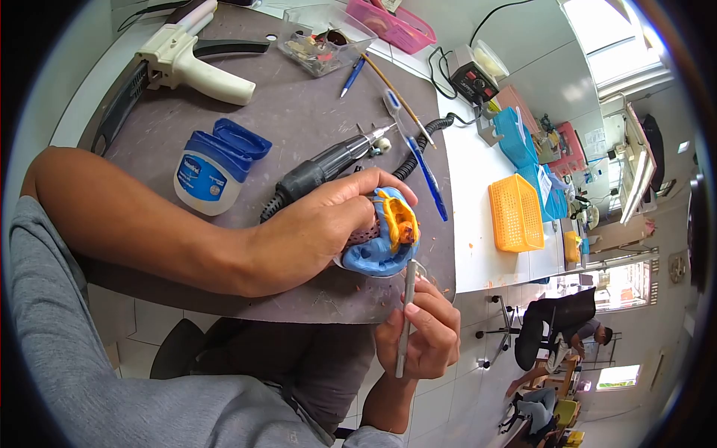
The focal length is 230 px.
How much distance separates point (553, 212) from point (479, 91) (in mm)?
376

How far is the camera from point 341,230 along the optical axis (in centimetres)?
12.6

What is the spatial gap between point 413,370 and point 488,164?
414 millimetres

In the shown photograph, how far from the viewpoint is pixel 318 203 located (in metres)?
0.138

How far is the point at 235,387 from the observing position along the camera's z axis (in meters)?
0.208

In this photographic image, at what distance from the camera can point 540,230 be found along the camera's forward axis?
36.3 cm

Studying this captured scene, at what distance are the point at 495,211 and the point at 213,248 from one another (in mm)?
409

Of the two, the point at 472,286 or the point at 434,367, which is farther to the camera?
the point at 472,286

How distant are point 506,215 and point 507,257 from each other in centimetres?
9.3

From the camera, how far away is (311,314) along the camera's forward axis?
0.189 meters

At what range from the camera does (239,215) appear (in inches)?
6.85

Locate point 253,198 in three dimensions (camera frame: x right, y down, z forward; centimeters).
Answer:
(-8.7, -3.0, 18.2)

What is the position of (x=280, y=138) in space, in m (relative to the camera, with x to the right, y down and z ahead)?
(-0.073, -0.092, 0.202)

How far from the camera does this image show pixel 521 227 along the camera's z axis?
0.306 meters

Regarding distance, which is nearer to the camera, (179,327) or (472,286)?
(472,286)

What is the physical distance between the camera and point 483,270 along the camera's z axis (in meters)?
0.323

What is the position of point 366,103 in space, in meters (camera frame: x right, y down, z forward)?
(0.014, -0.168, 0.263)

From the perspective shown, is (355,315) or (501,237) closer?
(355,315)

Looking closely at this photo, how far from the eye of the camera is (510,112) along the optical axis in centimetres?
42.3

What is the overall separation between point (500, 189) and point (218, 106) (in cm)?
43.5

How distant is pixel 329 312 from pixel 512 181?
14.17 inches

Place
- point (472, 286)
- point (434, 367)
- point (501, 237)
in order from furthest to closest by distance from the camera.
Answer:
point (501, 237), point (472, 286), point (434, 367)

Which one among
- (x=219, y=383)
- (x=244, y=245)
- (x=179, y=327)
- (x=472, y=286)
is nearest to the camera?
(x=244, y=245)
